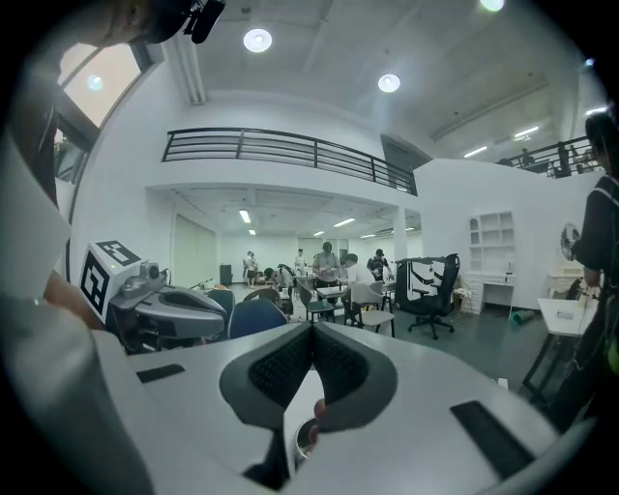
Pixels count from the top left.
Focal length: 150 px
how far apart the surface at (309, 157) and the surface at (404, 237)
Reply in plain English.
=> Somewhere around 10.1 feet.
Say the depth of the surface at (309, 157). Reply in plain English.
=> Close to 9.6 feet.
Depth of the surface at (398, 244) from the viewer? Reply in plain English.
=> Around 11.6 feet.
What depth does the camera see the surface at (218, 262) at? Reply in plain English.
=> Close to 19.4 feet.
The surface at (230, 160) is less than 20 feet from camera, true? Yes or no?
=> Yes.
Report the point-to-point distance between the surface at (218, 262) and the surface at (398, 244). Reply in plain English.
=> I'd say 22.9 feet.
Where along the depth axis is the surface at (365, 164), counting from the camera? Reply in plain English.
=> 11.3 feet or so.
